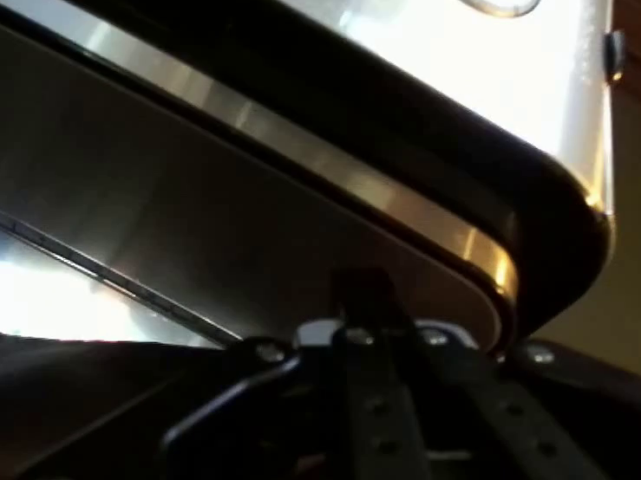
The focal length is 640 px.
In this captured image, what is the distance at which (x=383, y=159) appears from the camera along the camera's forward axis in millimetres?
167

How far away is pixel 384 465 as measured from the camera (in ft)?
0.280

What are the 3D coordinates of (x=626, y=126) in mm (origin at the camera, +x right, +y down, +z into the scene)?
(481, -182, 1084)

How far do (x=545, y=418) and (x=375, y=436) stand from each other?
26 millimetres

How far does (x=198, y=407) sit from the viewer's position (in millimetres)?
102

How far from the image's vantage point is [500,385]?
10.8cm

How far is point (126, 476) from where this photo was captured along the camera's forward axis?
8.6 centimetres

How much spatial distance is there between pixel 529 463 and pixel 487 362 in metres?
0.036

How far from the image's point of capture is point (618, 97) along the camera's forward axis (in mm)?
1101

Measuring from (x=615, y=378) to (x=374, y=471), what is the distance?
0.190 ft

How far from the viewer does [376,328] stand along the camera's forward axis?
13.5 centimetres

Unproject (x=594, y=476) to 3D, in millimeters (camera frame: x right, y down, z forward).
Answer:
(34, 30, 85)

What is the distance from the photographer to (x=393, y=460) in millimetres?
87

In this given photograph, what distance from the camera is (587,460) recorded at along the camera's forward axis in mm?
90

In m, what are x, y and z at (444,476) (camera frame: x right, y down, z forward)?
(0.017, 0.034, 0.094)
